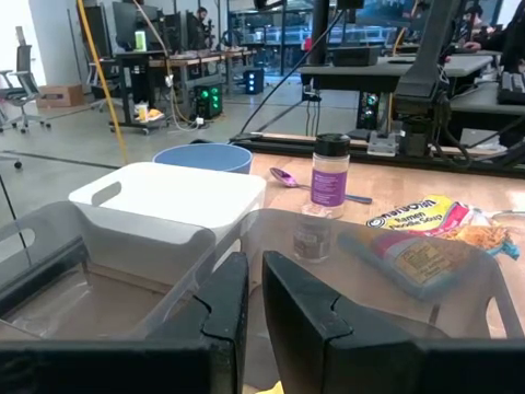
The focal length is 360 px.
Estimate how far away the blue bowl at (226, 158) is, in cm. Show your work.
Physical size ≈ 14.2 cm
Edges: (164, 150), (251, 161)
Size in pixels = √((251 - 164)² + (161 - 150)²) = 88 px
Depth = focal length × physical size / size in pixels = 360 × 14.2 / 88 = 58.1 cm
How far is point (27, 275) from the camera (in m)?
0.35
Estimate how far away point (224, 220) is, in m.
0.32
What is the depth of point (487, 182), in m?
0.58
